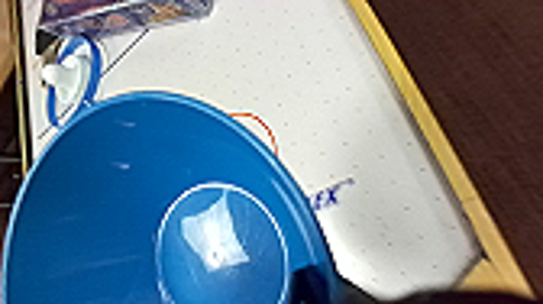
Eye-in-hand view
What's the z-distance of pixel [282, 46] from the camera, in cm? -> It's roughly 33.6 centimeters from the lens.
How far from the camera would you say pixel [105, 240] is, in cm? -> Close to 17.4 centimeters.
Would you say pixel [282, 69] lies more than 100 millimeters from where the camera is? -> Yes.
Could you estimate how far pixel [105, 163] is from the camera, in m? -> 0.158 meters.
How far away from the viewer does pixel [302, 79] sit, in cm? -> About 31.8 centimeters from the camera.
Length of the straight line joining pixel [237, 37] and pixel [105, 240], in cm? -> About 28.9 centimeters, straight-line.
